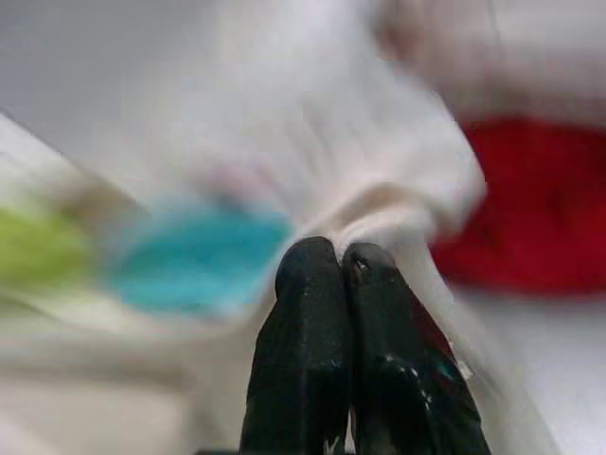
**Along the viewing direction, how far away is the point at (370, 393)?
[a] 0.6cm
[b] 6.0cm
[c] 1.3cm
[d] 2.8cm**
[b] 6.0cm

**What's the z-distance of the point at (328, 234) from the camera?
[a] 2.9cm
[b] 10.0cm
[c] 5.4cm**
[b] 10.0cm

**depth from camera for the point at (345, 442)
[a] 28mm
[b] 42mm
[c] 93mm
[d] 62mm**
[d] 62mm

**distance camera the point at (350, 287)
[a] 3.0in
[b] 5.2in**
[a] 3.0in

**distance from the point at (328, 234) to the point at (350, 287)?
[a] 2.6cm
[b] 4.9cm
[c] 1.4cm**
[a] 2.6cm

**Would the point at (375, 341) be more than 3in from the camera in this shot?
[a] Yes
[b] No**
[b] No

